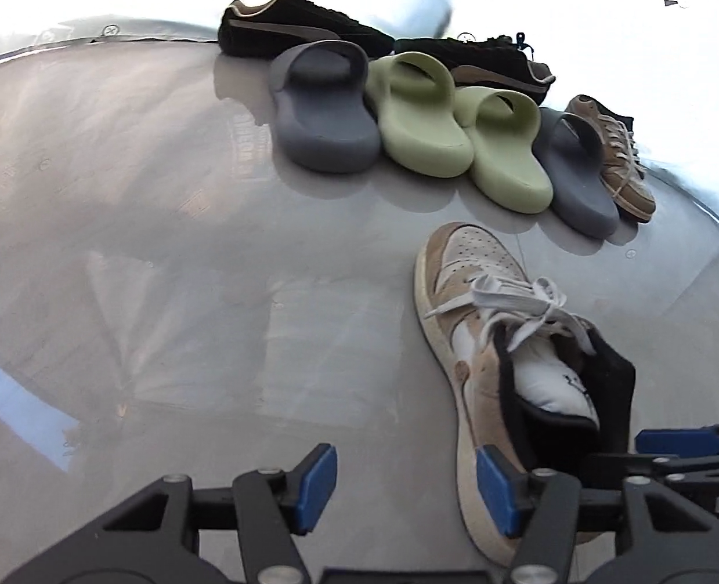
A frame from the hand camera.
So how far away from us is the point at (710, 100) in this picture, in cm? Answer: 52.2 cm
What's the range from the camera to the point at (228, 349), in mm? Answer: 262 mm
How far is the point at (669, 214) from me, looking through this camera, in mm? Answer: 594 mm
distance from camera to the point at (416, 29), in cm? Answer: 56.7 cm
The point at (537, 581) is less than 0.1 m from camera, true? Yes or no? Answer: Yes
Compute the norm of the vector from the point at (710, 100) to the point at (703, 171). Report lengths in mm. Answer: 180 mm
